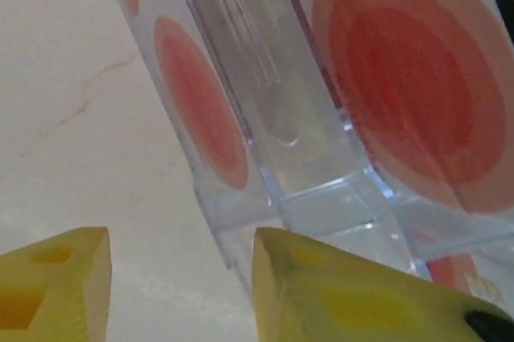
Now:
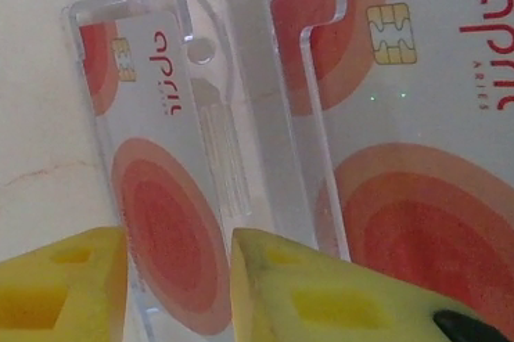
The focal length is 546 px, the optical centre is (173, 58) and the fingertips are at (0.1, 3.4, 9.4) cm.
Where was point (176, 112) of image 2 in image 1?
out of view
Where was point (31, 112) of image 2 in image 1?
[102, 12]
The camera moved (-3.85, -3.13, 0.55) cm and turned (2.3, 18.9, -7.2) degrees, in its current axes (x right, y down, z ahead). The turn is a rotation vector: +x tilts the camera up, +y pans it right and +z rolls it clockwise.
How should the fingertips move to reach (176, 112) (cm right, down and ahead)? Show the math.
In image 1: out of view, so can't triangulate
Depth ≈ 12.2 cm
Right of the camera = (x - centre x) · depth / focal length = (176 - 173) · 12.2 / 546 = 0.1 cm
Down from the camera = (y - centre y) · depth / focal length = (112 - 58) · 12.2 / 546 = 1.2 cm
Offset = (right, down, depth) - fingertips = (0.1, 1.2, 12.2) - (0.1, 3.4, 9.4) = (0.0, -2.2, 2.8) cm
Between the fingers? no
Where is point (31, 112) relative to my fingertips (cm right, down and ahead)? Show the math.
In image 1: (102, 12)
Lens distortion: small
With the camera's turn undone = (102, 12) rotated by (-2.3, -18.9, 7.2) degrees = (-90, 9)
Parallax in x = -90 - 31 = -121 px
Pixels from centre = -90 - 173 = -263 px
Depth = (focal length · move right - pixels from centre · move ahead) / parallax = (546 · (-3.85) - (-263) · 0.55) / (-121) = (-2102.1 - (-144.65)) / (-121) = -1957.45 / (-121) = 16.2 cm
Right of the camera = (x - centre x) · depth / focal length = (31 - 173) · 16.2 / 546 = -4.2 cm
Down from the camera = (y - centre y) · depth / focal length = (112 - 58) · 16.2 / 546 = 1.6 cm
Offset = (right, down, depth) - fingertips = (-4.2, 1.6, 16.2) - (0.1, 3.4, 9.4) = (-4.3, -1.8, 6.8) cm
Between the fingers? no
